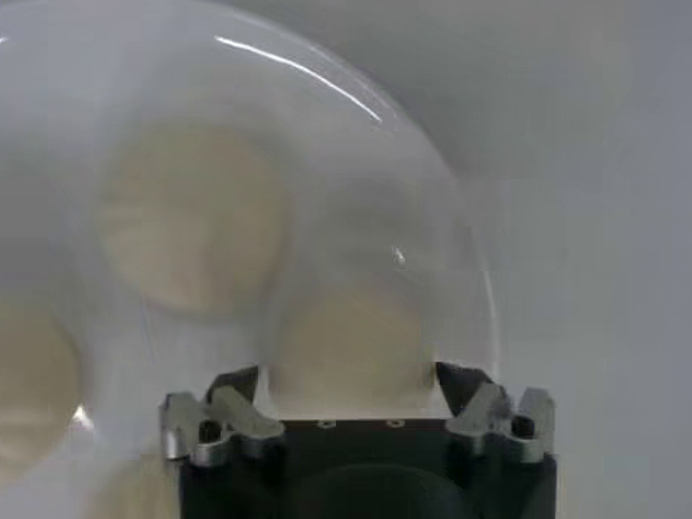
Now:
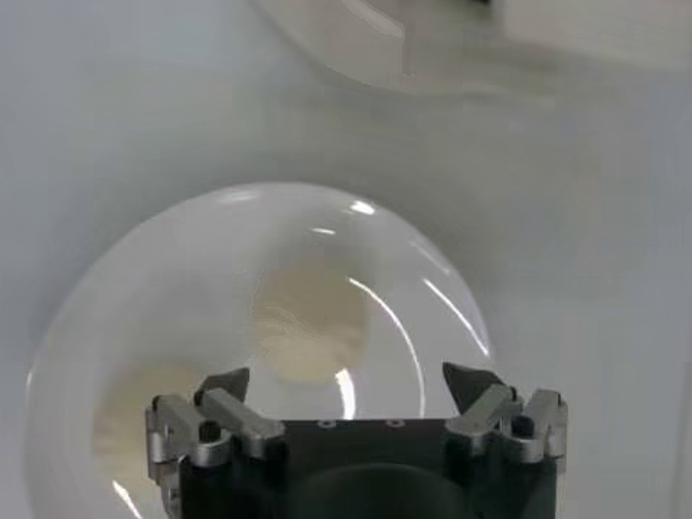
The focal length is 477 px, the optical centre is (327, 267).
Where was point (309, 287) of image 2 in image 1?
[195, 168]
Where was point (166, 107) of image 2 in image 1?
out of view
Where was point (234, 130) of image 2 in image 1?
out of view
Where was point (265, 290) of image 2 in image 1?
[125, 173]
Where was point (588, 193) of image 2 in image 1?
[609, 35]
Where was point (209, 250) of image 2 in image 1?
[20, 106]
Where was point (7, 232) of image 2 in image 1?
out of view
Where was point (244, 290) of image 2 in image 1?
[90, 174]
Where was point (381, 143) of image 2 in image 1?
out of view
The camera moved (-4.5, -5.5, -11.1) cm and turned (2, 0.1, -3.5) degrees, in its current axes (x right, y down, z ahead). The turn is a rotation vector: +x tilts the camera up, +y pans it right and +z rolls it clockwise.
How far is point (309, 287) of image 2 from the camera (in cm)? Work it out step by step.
Match in image 1: (195, 168)
Lens distortion: small
With the camera's turn undone = (195, 168) rotated by (-2, -0.1, 3.5) degrees = (201, 177)
Disparity in y = 177 - 287 = -110 px
Pixels from centre = 177 - 267 = -90 px
Depth = (focal length × move down - pixels from centre × move ahead) / disparity = (477 × (-5.5) - (-90) × (-11.1)) / (-110) = (-2623.5 - 999) / (-110) = -3622.5 / (-110) = 32.9 cm
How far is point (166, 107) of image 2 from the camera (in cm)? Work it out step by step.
Match in image 1: out of view, so can't triangulate
Depth by eye ≈ 30.9 cm
